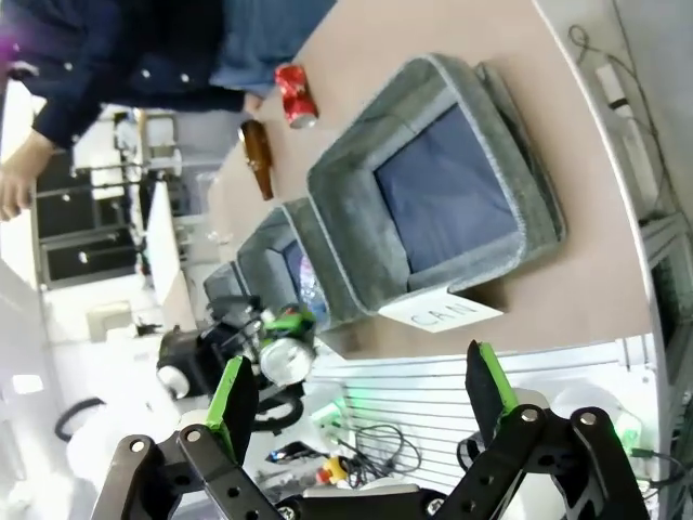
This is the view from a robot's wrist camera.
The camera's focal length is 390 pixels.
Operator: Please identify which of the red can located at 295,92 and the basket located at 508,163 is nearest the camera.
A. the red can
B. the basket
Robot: B. the basket
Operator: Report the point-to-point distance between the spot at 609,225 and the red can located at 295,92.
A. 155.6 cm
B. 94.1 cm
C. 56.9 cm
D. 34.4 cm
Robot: C. 56.9 cm
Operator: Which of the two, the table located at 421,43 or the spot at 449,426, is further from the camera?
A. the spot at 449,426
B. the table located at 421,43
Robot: A. the spot at 449,426
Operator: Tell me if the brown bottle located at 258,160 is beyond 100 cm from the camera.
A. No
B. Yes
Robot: A. No
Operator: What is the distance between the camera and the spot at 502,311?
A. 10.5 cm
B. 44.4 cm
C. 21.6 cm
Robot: B. 44.4 cm
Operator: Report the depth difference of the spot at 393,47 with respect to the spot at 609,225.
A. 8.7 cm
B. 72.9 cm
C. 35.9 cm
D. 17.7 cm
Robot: D. 17.7 cm
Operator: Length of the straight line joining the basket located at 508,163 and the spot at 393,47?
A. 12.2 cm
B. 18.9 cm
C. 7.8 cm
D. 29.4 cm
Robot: D. 29.4 cm
